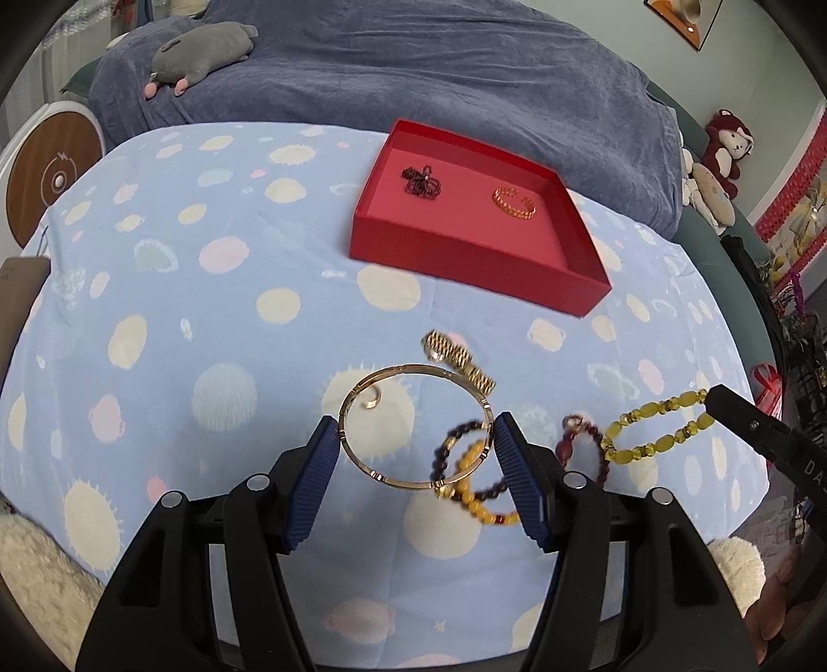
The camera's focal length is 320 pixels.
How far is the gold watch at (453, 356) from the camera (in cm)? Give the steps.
Physical size ≈ 6.5 cm
Opposite edges: (424, 336), (495, 385)
Size in the image = √((495 - 424)² + (385 - 336)²) = 86 px
Depth = focal length · physical size / size in the image = 320 · 6.5 / 86 = 24.2 cm
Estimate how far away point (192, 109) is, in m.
0.581
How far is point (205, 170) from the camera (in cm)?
29.2
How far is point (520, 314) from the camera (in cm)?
27.8
